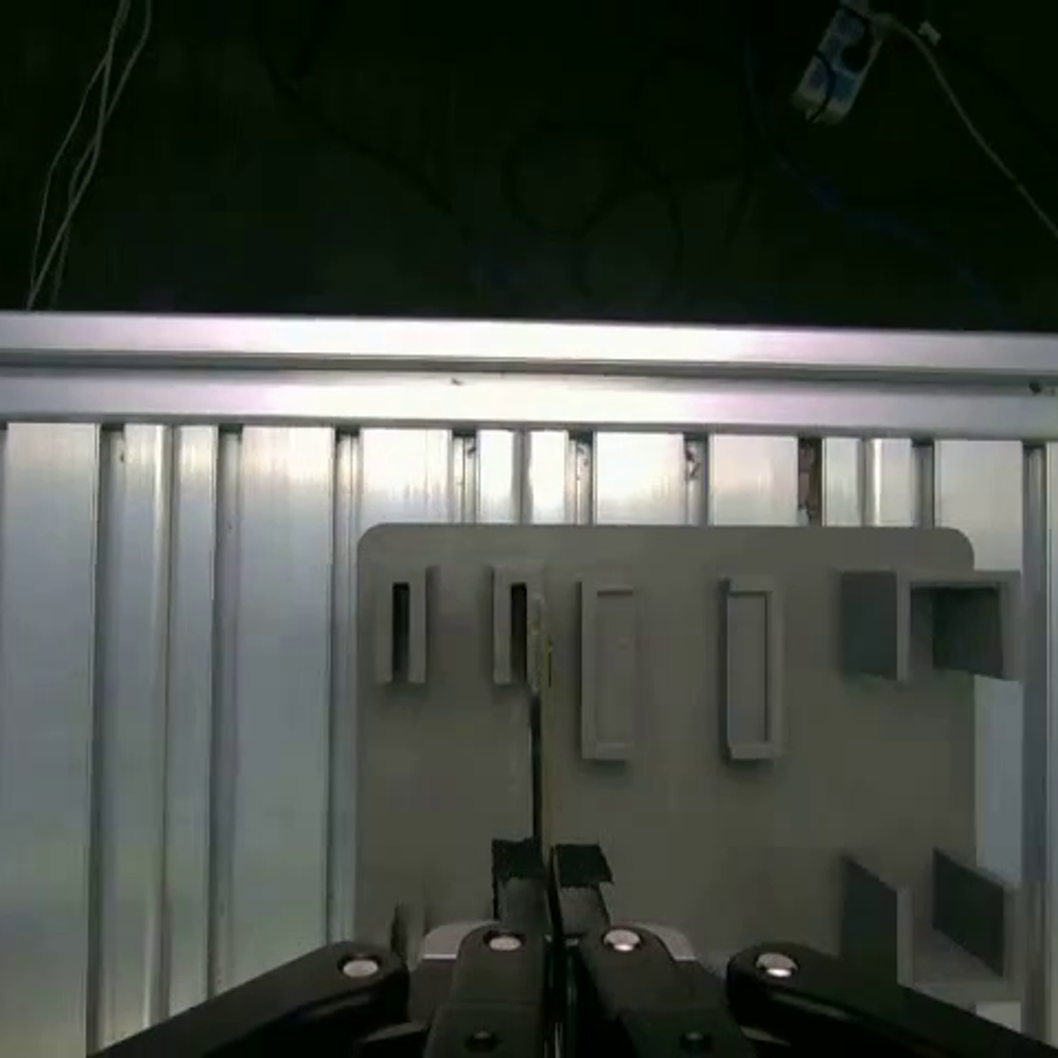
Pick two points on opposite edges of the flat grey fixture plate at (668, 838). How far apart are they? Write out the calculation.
Real size: about 20.5 cm
Edge pixels: (359, 736), (971, 741)
Apparent size = sqrt((971 - 359)^2 + (741 - 736)^2) = 612 px
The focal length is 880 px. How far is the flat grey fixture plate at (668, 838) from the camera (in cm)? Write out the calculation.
Distance = focal length * real size / apparent size = 880 * 20.5 / 612 = 29.5 cm
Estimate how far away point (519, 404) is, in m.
0.299
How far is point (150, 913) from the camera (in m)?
0.290
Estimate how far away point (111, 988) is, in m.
0.290
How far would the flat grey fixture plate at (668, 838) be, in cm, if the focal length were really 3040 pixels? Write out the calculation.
Distance = focal length * real size / apparent size = 3040 * 20.5 / 612 = 101.8 cm
